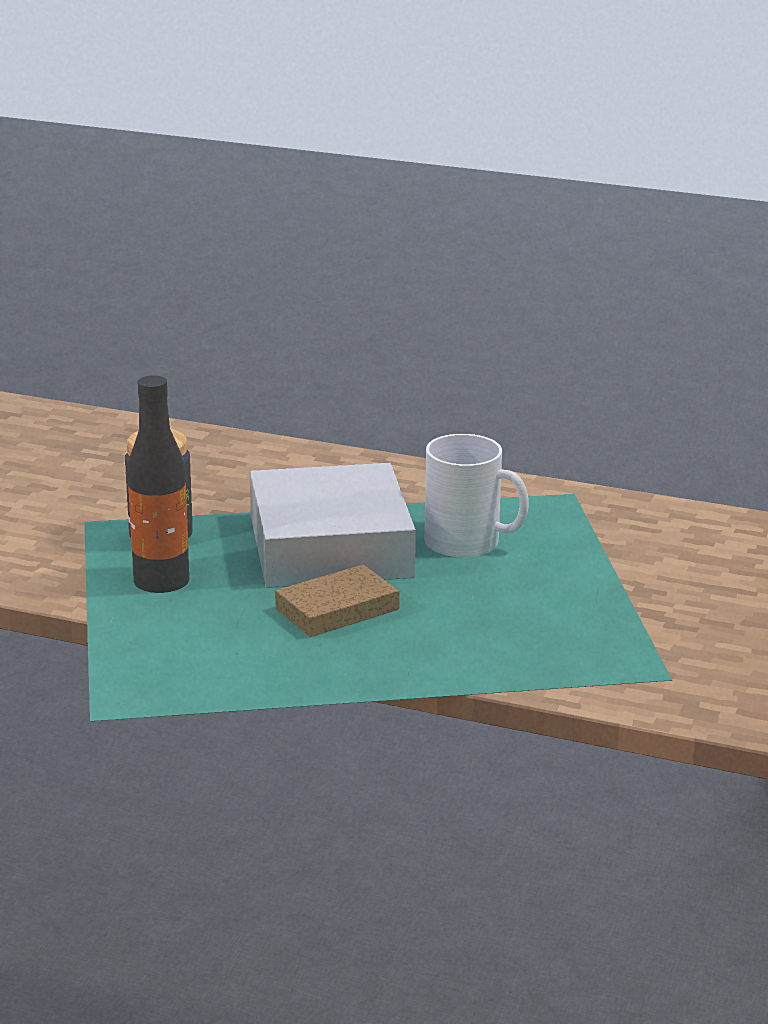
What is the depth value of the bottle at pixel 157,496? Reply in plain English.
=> The z-distance from the camera to the bottle at pixel 157,496 is 2.09 metres.
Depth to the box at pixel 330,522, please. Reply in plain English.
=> From the viewpoint of this photo, the box at pixel 330,522 is 2.16 metres away.
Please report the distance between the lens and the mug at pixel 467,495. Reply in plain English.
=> The distance between the lens and the mug at pixel 467,495 is 2.18 metres.
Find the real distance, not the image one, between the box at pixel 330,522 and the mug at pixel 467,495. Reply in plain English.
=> The distance from the box at pixel 330,522 to the mug at pixel 467,495 is 0.15 metres.
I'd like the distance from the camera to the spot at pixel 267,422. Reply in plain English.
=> Judging by eye, the spot at pixel 267,422 is 4.86 metres from the camera.
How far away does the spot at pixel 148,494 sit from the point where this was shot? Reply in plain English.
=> Along the camera's viewing axis, the spot at pixel 148,494 is 2.09 metres out.
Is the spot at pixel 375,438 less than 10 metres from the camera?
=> yes
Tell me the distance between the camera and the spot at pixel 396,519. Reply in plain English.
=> The spot at pixel 396,519 lies at roughly 2.17 metres from the camera.
